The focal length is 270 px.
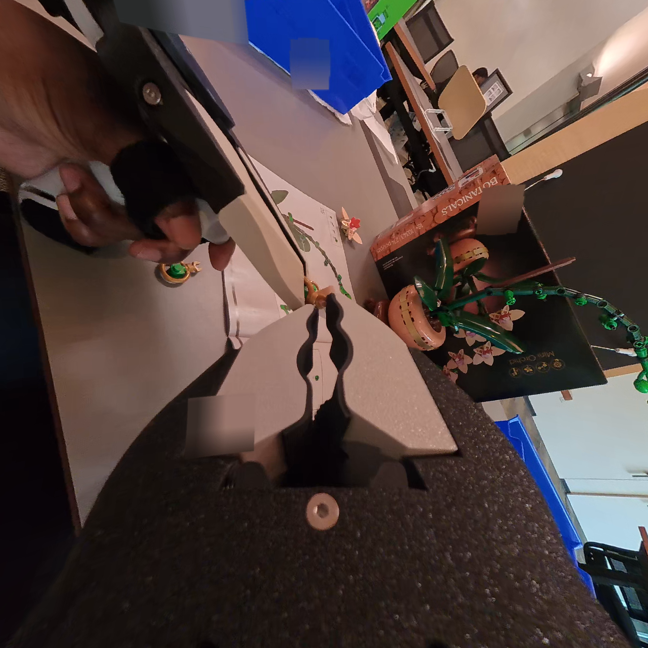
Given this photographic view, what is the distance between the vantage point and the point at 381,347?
0.095 metres

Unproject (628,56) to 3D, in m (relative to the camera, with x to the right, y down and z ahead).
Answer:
(3.924, -3.446, 3.499)

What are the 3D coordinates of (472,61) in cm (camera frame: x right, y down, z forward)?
(212.8, -375.6, 389.1)

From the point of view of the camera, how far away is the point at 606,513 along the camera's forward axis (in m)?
3.546

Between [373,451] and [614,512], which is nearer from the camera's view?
[373,451]

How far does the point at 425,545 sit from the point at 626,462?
5.338 metres

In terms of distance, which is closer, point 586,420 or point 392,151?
point 392,151

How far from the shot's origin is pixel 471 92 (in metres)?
1.601

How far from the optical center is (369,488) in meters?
0.054

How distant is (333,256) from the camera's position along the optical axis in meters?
0.346

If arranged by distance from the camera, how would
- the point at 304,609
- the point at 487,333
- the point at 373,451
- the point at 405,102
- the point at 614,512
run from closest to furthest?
the point at 304,609
the point at 373,451
the point at 487,333
the point at 405,102
the point at 614,512

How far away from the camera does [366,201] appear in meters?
0.487

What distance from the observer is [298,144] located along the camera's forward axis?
378mm

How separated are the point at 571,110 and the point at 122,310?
6545 millimetres

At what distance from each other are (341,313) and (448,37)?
340.0 cm

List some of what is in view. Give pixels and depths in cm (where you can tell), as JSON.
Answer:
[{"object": "dark set box", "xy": [491, 350]}, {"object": "finished flower", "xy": [350, 226], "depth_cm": 37.8}]

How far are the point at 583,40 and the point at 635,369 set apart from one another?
5.244 metres

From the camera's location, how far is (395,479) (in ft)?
0.188
